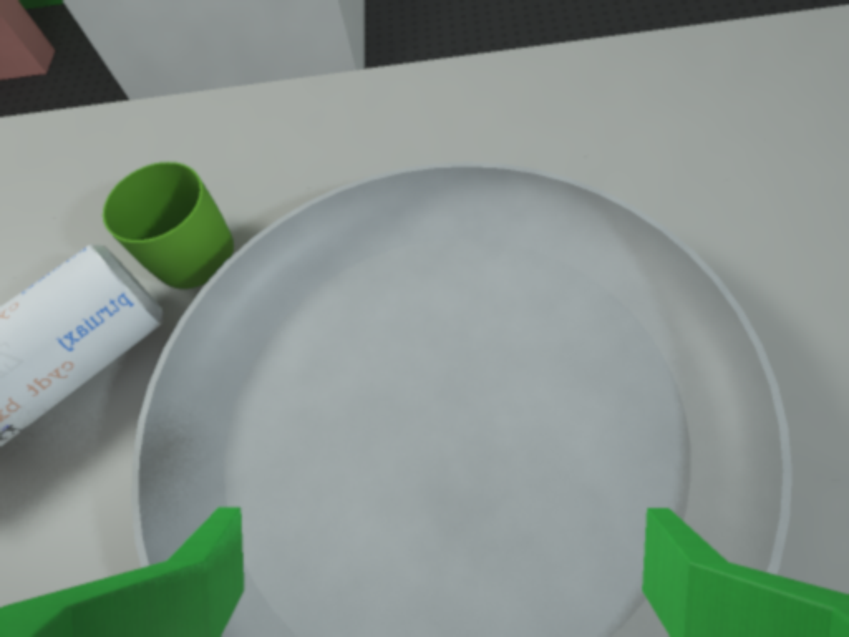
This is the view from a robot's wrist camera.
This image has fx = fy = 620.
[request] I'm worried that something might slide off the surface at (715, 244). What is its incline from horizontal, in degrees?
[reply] approx. 0 deg
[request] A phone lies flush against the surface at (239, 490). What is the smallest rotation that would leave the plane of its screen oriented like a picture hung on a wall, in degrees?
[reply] approx. 90 deg
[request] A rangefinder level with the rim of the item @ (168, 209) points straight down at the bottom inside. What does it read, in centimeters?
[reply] approx. 5 centimeters
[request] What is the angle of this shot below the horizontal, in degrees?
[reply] approx. 60 deg
